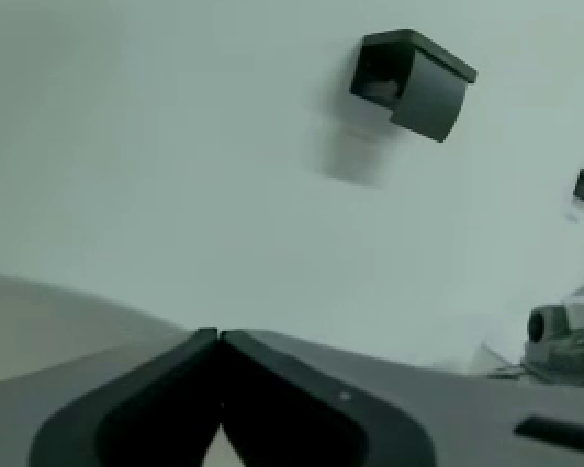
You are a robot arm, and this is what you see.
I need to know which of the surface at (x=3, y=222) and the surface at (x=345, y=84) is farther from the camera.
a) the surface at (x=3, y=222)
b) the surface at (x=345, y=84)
b
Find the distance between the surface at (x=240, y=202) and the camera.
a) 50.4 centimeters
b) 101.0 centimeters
a
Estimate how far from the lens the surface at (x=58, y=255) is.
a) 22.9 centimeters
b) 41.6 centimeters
b
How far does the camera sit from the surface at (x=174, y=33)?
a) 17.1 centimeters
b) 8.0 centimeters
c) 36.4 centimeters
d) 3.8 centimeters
c
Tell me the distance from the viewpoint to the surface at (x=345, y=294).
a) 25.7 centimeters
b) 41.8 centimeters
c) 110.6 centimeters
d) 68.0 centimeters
d
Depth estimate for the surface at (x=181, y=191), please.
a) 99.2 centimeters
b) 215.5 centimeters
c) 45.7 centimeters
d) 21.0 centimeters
c
